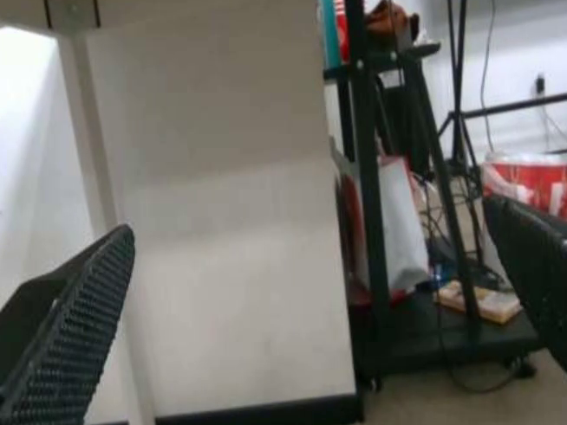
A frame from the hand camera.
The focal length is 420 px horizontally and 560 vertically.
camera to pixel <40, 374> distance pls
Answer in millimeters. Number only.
75

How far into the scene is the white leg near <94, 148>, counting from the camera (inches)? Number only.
31.1

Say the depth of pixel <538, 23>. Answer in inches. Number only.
109.3

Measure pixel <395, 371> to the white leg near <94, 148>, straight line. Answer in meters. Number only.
0.734

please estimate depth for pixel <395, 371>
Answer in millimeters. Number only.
980

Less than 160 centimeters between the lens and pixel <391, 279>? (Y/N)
Y.

